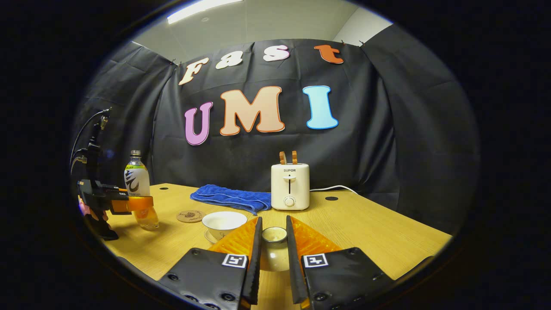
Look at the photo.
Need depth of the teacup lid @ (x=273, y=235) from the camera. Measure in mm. I'd estimate 116 millimetres.
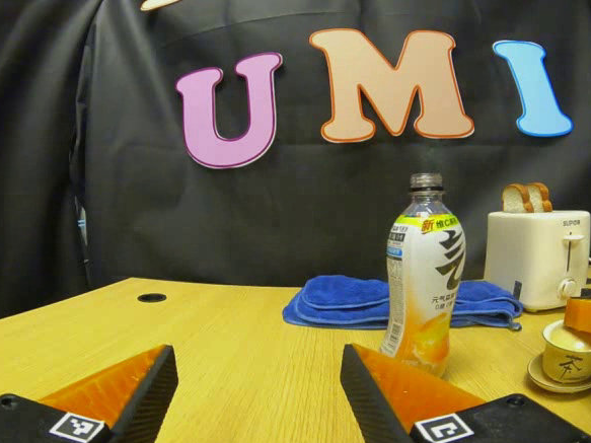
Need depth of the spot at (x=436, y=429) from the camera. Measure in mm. I'd estimate 70 millimetres.
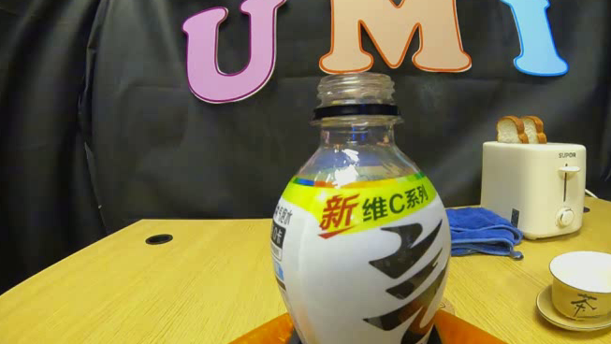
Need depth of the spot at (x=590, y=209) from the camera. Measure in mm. I'd estimate 463 millimetres.
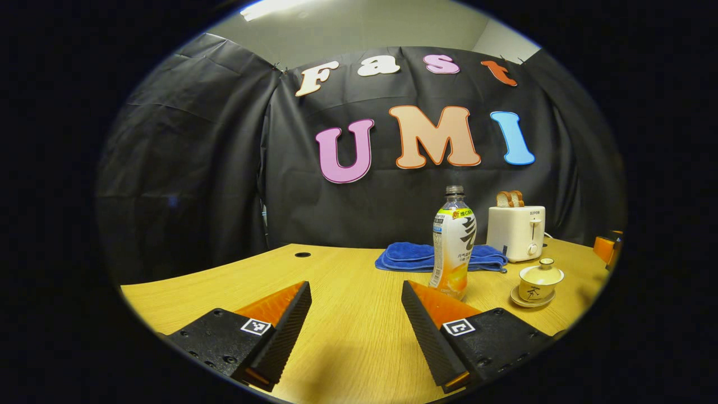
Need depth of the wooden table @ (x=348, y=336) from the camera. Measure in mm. I'd estimate 183 millimetres.
